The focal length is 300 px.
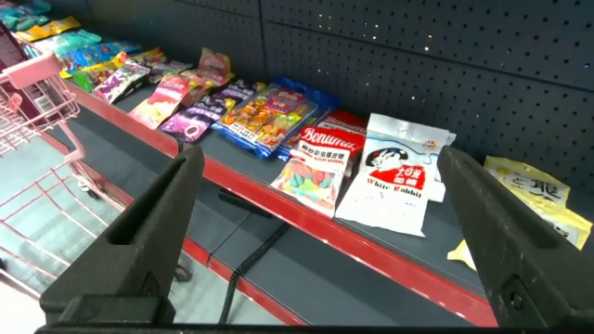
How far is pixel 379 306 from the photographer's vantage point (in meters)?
0.794

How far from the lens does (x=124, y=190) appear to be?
109.4 cm

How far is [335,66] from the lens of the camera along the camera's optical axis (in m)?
0.670

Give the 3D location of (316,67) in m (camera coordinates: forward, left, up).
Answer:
(0.700, -0.044, 0.231)

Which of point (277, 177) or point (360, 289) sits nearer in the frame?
point (277, 177)

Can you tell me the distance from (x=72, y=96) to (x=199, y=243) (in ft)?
1.798

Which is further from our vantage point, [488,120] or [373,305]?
[373,305]

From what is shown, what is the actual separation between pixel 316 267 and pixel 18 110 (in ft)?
2.418

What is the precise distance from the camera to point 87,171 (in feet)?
3.411

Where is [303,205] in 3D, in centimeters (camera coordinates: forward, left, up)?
(52.8, -1.1, -6.5)

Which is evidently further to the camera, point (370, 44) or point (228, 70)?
point (228, 70)

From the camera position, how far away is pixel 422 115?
63.0 cm

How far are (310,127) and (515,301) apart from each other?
558mm

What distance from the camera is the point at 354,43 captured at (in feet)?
2.016

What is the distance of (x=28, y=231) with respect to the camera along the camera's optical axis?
111.6 centimetres

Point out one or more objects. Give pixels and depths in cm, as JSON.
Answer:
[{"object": "white bag", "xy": [399, 176], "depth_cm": 51.8}, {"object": "red-topped bag", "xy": [316, 167], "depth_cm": 55.6}]

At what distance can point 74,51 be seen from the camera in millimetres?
911

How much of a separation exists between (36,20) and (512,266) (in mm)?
1663
